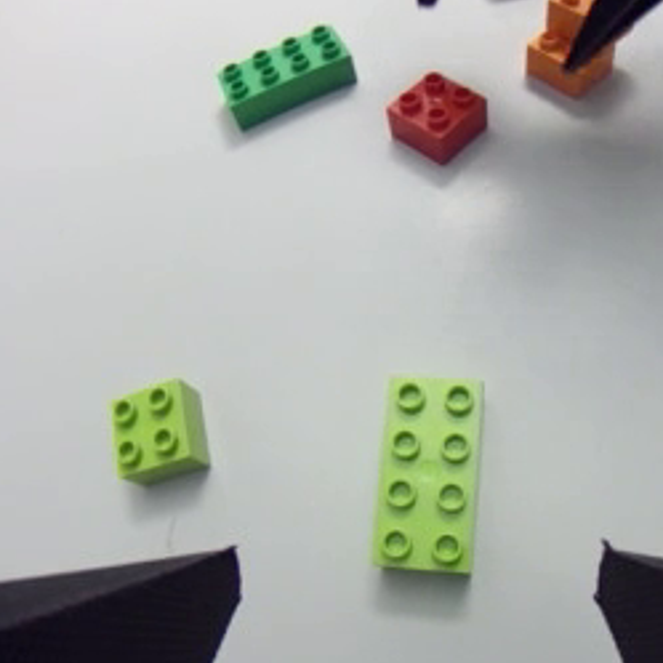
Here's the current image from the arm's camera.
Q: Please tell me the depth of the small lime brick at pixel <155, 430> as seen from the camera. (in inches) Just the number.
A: 8.0
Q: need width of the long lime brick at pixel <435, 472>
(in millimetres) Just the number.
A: 31
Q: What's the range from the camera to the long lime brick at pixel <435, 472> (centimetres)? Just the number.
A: 19.1
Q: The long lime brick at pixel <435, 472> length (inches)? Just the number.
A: 2.4
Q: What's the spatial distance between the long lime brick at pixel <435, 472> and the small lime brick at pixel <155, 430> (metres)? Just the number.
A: 0.101
